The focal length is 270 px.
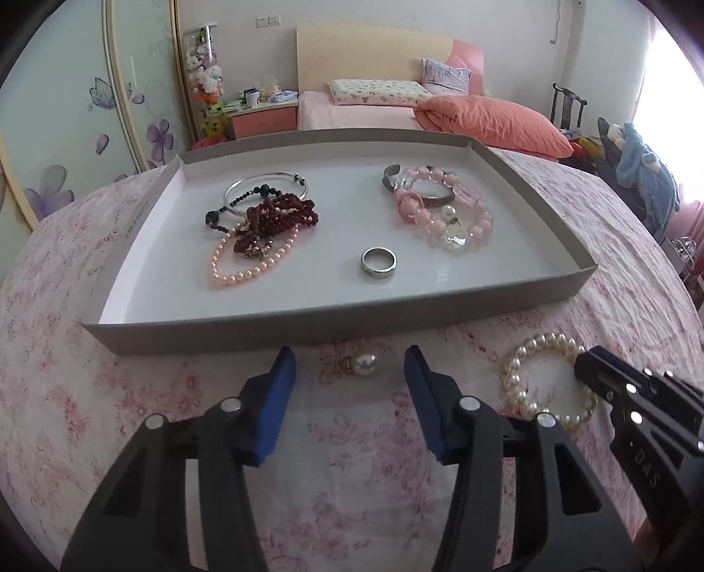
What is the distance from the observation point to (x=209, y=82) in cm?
125.6

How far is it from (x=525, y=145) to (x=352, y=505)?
1.295m

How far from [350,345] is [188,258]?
13.0 cm

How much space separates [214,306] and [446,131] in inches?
47.04

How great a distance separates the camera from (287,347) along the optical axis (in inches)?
4.67

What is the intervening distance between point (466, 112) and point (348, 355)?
1.126 m

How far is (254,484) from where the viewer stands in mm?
88

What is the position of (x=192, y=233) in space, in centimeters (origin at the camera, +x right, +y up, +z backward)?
(-12.3, 4.1, -18.2)

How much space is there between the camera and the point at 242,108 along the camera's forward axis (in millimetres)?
1395

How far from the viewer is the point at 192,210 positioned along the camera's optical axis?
0.661 ft

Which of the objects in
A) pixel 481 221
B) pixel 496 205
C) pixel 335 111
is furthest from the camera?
pixel 335 111

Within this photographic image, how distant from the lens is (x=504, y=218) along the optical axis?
205mm

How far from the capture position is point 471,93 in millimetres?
1622

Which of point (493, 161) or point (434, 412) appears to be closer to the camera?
point (434, 412)

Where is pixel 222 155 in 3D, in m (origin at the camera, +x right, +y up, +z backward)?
(-0.131, 0.134, -0.229)

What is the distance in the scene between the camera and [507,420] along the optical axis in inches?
2.74

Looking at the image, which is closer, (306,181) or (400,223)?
(400,223)
